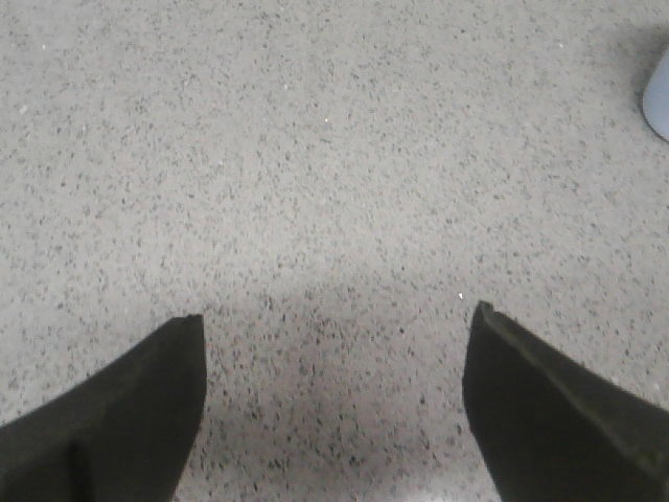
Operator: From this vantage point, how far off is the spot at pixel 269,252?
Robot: 0.260 m
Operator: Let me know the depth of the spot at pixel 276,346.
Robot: 0.242 m
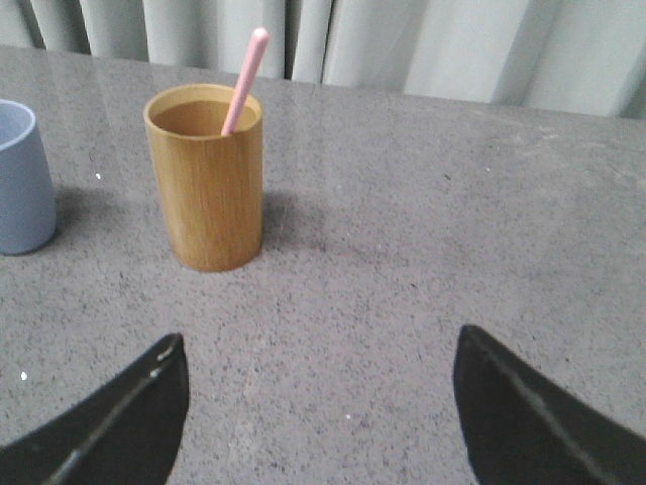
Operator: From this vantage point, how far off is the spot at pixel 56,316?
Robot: 0.369 m
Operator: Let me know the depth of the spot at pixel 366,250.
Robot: 0.450 m
